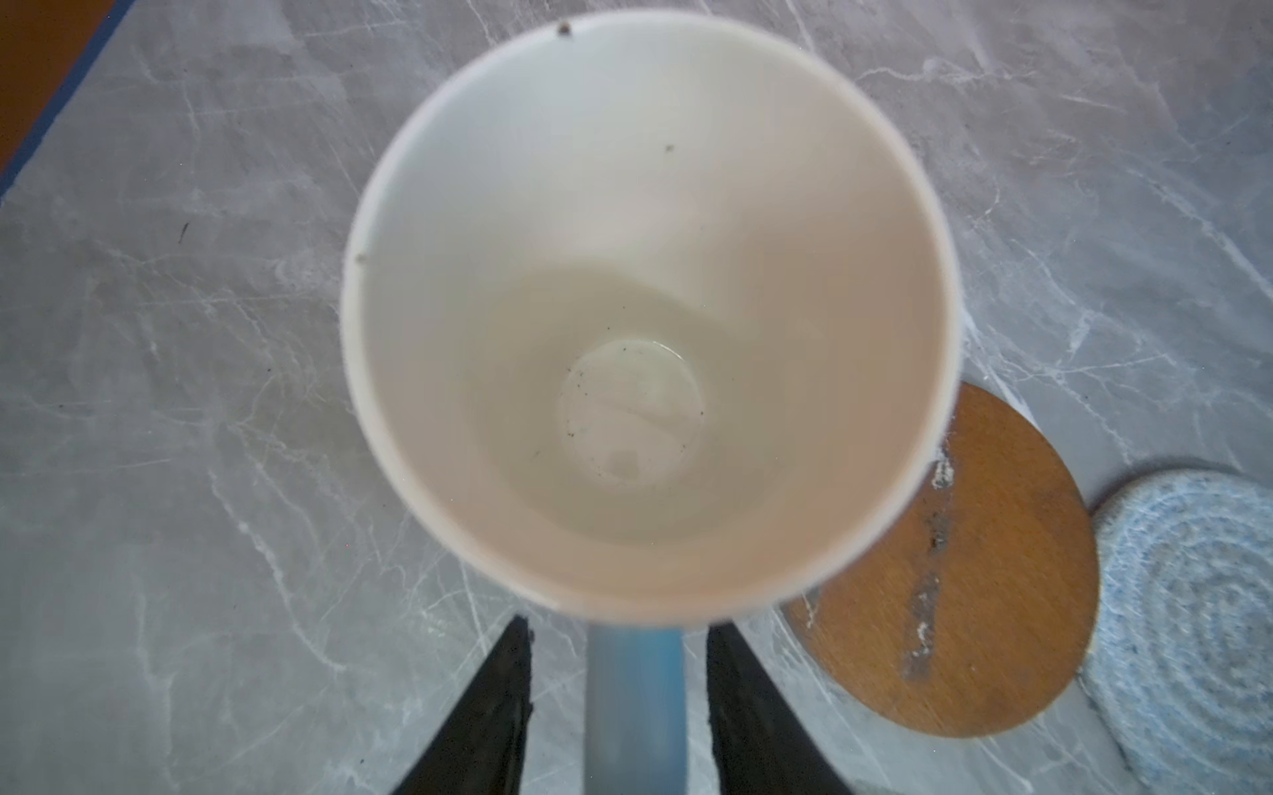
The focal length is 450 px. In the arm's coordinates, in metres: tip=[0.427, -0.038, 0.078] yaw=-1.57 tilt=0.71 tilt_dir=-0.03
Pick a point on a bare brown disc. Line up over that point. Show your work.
Bare brown disc: at (948, 627)
Going straight down, the gripper lands at: (612, 591)
Gap right in the image ≈ 0.110 m
Gap up in the image ≈ -0.009 m
Image right, in the arm's axes = (cos(yaw), sin(yaw)) = (cos(-1.57), sin(-1.57)) = (0.001, -1.000)
Image up, in the arm's axes = (-sin(yaw), cos(yaw)) = (1.000, 0.001)
Move = gap right × image right + gap up × image up = 0.110 × (0.001, -1.000) + (-0.009) × (1.000, 0.001) = (-0.009, -0.110) m
New position = tip + move = (0.427, -0.038) + (-0.009, -0.110) = (0.418, -0.148) m
Length of the move = √((-0.009)² + (-0.110)²) = 0.110 m
Lined up before moving (within 0.02 m)? 0.110 ≥ 0.02, so no
